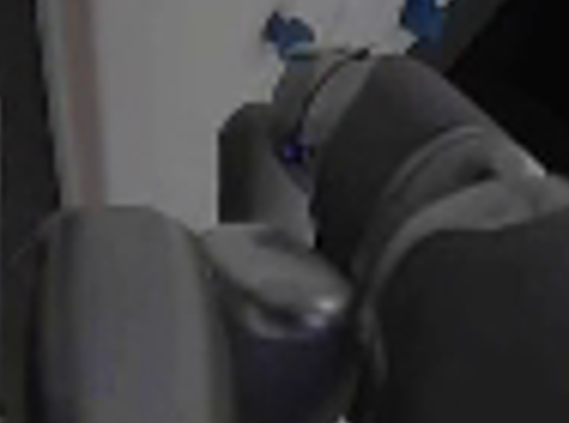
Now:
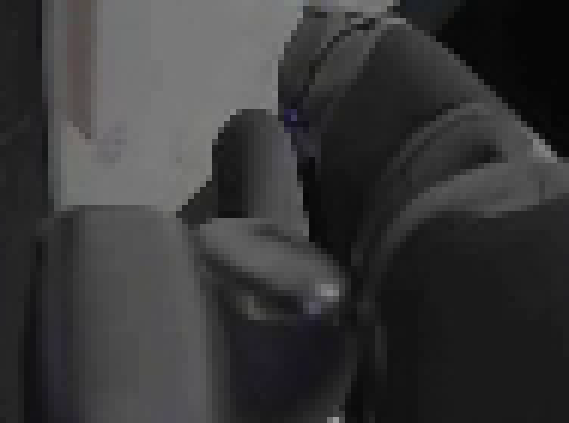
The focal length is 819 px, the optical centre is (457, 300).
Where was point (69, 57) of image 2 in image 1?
[80, 162]
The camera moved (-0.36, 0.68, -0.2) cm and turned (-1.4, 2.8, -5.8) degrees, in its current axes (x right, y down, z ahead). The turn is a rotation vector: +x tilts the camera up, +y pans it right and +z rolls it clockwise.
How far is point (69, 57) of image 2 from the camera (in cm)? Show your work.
In image 1: (80, 162)
Lens distortion: too large to triangulate
Depth ≈ 19.5 cm
